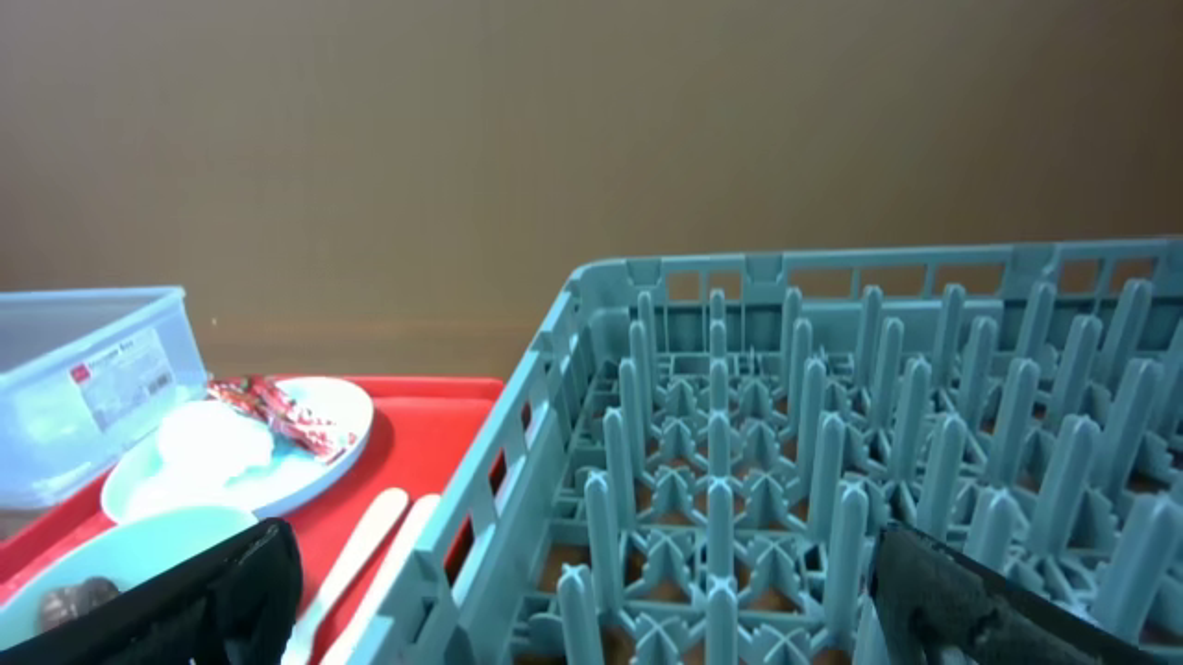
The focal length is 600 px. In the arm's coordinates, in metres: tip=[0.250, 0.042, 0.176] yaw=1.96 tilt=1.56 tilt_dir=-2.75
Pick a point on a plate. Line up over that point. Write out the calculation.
Plate: at (304, 479)
Going straight down, the gripper lands: below the image
Offset right in the image ≈ -0.219 m
Offset up in the image ≈ 0.266 m
Image right, in the arm's axes = (cos(yaw), sin(yaw)) = (cos(1.96), sin(1.96)) = (-0.379, 0.925)
Image up, in the arm's axes = (-sin(yaw), cos(yaw)) = (-0.925, -0.379)
Move = offset right × image right + offset up × image up = -0.219 × (-0.379, 0.925) + 0.266 × (-0.925, -0.379) = (-0.163, -0.303) m
Target = tip + move = (0.250, 0.042) + (-0.163, -0.303) = (0.087, -0.261) m
Distance to move = √((-0.163)² + (-0.303)²) = 0.344 m
Lined up before the move (within 0.02 m)? 0.344 ≥ 0.02, so no
